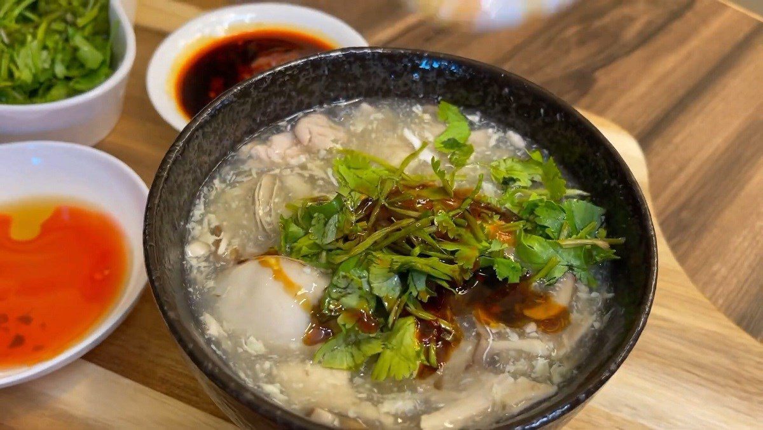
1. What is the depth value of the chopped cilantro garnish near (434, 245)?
Around 24 centimetres.
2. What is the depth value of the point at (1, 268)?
Around 29 centimetres.
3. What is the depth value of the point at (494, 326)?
Around 25 centimetres.
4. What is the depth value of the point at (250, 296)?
Around 25 centimetres.
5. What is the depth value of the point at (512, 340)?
Around 25 centimetres.
